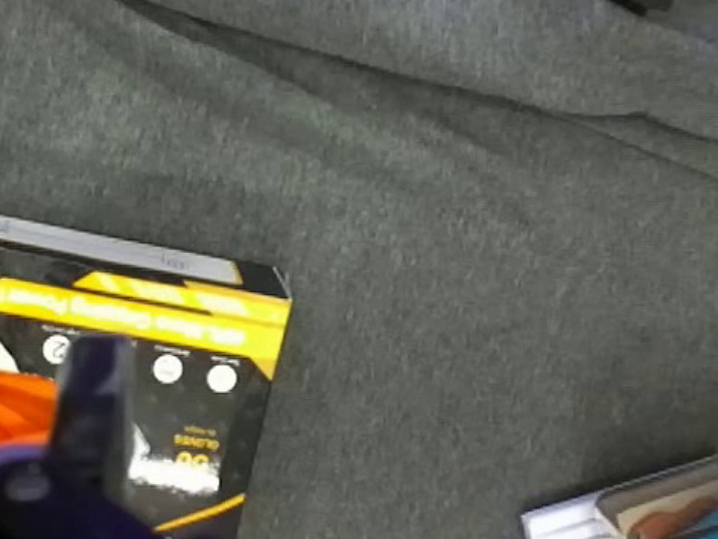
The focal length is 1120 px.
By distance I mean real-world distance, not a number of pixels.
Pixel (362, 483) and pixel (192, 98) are 17.3 cm apart.
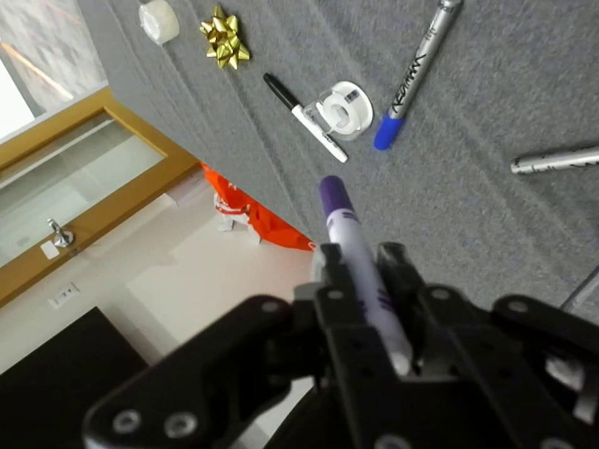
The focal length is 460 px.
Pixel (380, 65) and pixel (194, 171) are 216.8 cm apart.
